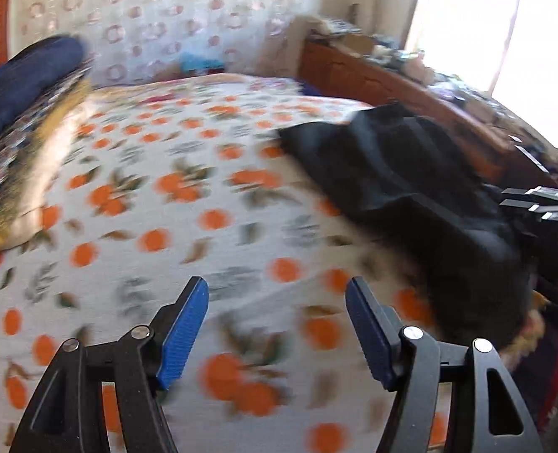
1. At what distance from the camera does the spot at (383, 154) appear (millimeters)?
270
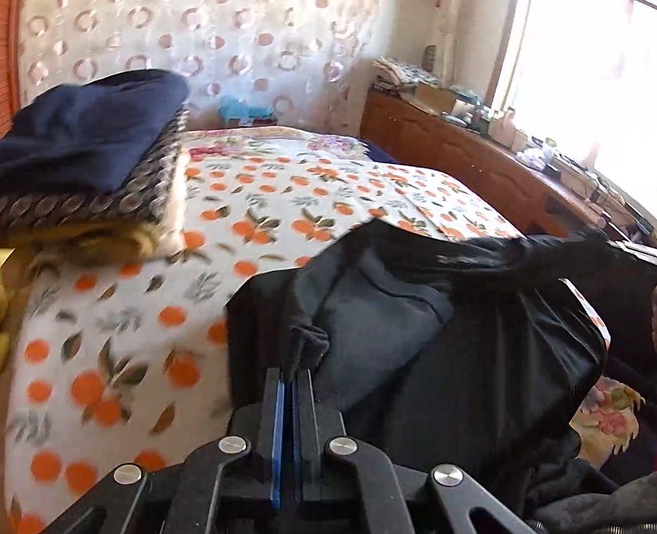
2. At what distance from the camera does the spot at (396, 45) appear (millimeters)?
1929
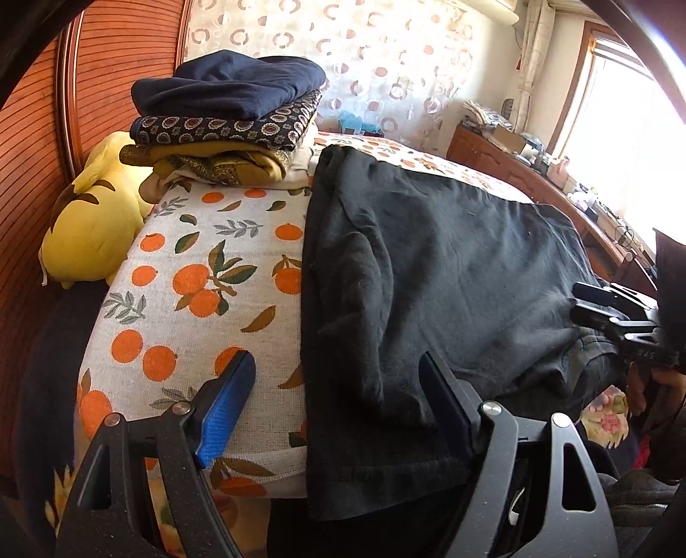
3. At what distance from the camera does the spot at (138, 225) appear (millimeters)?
381
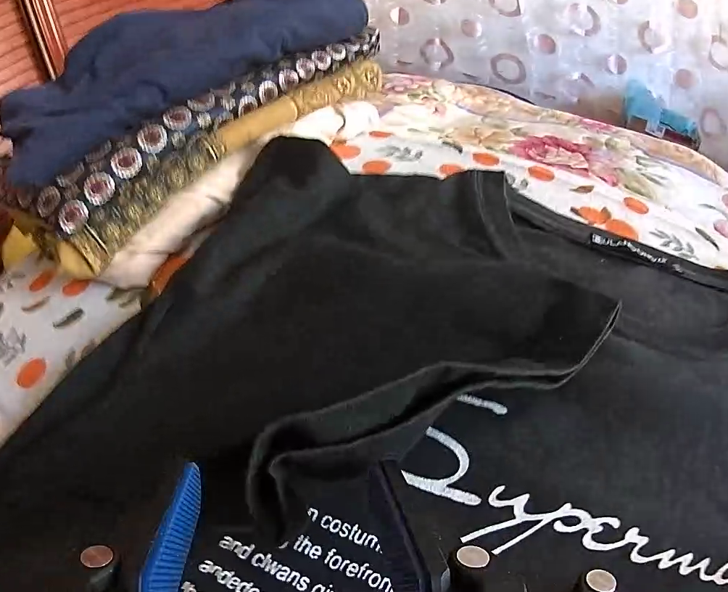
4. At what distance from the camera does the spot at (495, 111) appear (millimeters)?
1055
